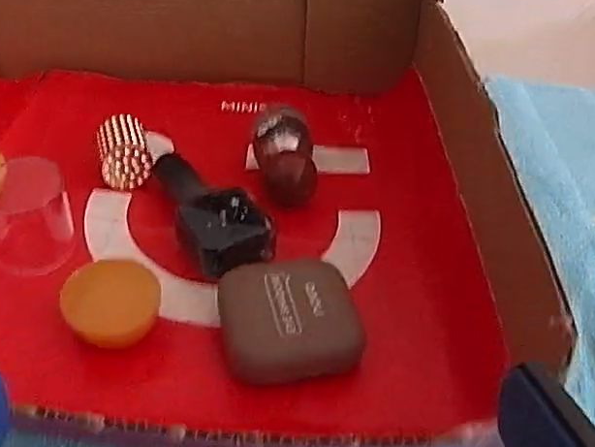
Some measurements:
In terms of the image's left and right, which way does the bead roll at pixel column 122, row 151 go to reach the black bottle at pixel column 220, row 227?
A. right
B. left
A. right
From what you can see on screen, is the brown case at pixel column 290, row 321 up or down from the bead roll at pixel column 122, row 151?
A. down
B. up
A. down
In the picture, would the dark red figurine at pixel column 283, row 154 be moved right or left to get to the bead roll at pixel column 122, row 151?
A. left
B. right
A. left
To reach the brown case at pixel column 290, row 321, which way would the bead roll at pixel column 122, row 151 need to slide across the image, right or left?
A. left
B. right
B. right
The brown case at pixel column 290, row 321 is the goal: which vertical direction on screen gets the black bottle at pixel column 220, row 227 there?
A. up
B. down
B. down
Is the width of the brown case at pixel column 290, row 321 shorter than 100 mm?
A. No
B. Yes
B. Yes
